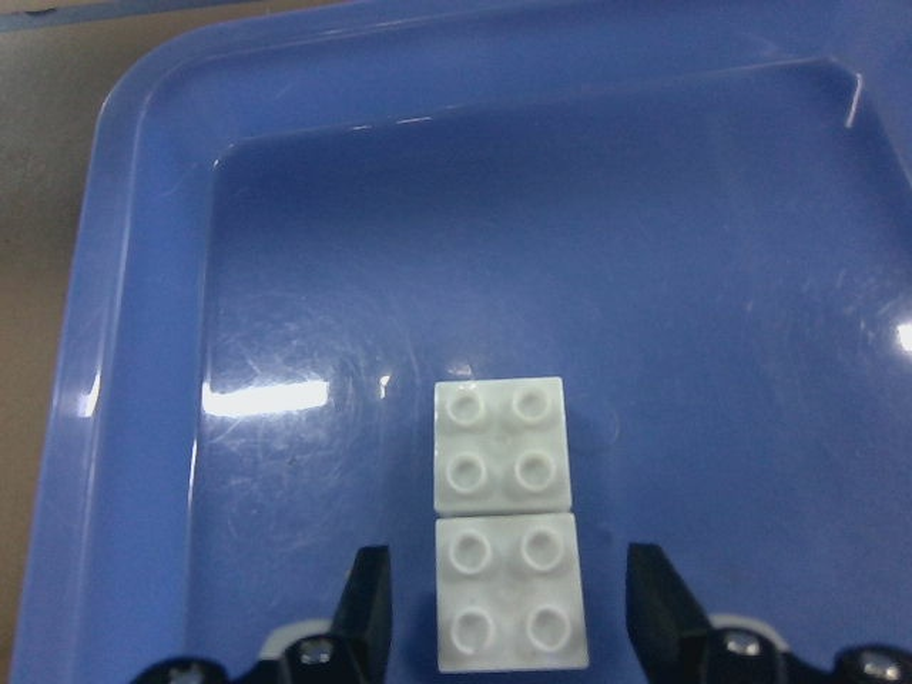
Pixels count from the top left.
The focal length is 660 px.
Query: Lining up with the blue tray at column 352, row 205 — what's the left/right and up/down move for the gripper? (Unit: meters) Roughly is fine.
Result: Left: 0.05 m, then up: 0.10 m.
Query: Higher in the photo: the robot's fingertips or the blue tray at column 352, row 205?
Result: The blue tray at column 352, row 205.
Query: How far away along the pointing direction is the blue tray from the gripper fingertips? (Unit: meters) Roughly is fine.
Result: ~0.07 m.
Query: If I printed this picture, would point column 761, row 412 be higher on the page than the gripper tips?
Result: Yes.
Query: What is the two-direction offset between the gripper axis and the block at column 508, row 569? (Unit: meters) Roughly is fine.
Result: Left: 0.00 m, then up: 0.01 m.
